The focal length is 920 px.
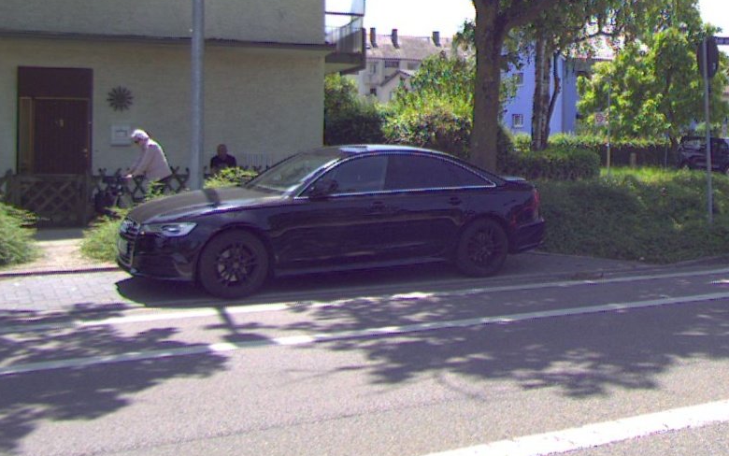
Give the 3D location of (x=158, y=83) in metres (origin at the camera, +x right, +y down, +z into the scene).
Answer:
(-4.01, -2.78, 18.82)

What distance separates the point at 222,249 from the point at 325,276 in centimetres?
127

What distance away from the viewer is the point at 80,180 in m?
15.2

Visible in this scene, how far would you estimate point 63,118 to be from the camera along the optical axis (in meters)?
18.4

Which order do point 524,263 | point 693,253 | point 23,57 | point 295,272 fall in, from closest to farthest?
point 295,272 → point 524,263 → point 693,253 → point 23,57

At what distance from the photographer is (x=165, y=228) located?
30.7 feet

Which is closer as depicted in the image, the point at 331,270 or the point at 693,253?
the point at 331,270

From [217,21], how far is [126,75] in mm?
2025

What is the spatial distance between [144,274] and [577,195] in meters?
6.80

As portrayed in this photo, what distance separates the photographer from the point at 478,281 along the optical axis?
9.85 metres

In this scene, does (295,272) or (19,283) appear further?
(295,272)

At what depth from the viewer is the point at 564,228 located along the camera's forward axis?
12.9m

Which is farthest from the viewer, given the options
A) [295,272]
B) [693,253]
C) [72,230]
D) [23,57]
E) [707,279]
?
[23,57]

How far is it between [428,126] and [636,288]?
8.87 meters

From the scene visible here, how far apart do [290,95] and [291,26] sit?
1.40 meters

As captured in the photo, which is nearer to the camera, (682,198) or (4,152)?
(682,198)

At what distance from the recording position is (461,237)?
10588 millimetres

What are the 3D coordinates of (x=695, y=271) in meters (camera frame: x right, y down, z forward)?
(3.81, 0.51, 10.30)

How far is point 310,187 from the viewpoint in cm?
981

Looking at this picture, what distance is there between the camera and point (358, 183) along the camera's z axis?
11.7m

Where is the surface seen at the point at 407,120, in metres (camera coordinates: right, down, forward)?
(0.83, -1.97, 17.57)

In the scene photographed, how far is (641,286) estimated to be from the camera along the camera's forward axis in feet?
30.0

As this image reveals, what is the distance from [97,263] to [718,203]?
9.15 metres
